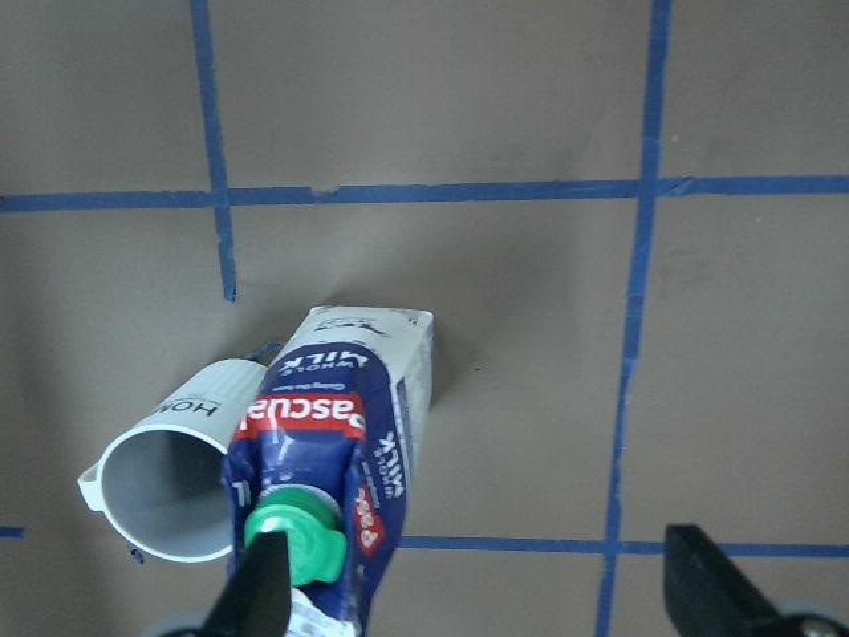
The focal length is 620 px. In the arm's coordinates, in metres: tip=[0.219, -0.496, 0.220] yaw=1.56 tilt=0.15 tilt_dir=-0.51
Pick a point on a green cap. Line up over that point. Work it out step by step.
Green cap: pixel (293, 510)
Spot straight below the gripper: (473, 324)
Offset right in the image ≈ -0.057 m
Offset up in the image ≈ -0.012 m
Image right, in the arm's axes = (cos(yaw), sin(yaw)) = (cos(1.56), sin(1.56)) = (0.011, 1.000)
Image up, in the arm's axes = (-sin(yaw), cos(yaw)) = (-1.000, 0.011)
Move = offset right × image right + offset up × image up = -0.057 × (0.011, 1.000) + (-0.012) × (-1.000, 0.011) = (0.011, -0.057) m
Target = tip + move = (0.219, -0.496) + (0.011, -0.057) = (0.230, -0.553) m
Distance to move = √(0.011² + (-0.057)²) = 0.058 m
Lined up before moving (within 0.02 m)? 0.058 ≥ 0.02, so no
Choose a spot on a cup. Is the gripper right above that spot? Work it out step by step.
Cup: pixel (154, 483)
Spot straight below the gripper: (473, 324)
Offset right in the image ≈ -0.183 m
Offset up in the image ≈ -0.081 m
Image right, in the arm's axes = (cos(yaw), sin(yaw)) = (cos(1.56), sin(1.56)) = (0.011, 1.000)
Image up, in the arm's axes = (-sin(yaw), cos(yaw)) = (-1.000, 0.011)
Move = offset right × image right + offset up × image up = -0.183 × (0.011, 1.000) + (-0.081) × (-1.000, 0.011) = (0.079, -0.184) m
Target = tip + move = (0.219, -0.496) + (0.079, -0.184) = (0.298, -0.680) m
Distance to move = √(0.079² + (-0.184)²) = 0.200 m
Lined up (within 0.02 m)? 0.200 ≥ 0.02, so no
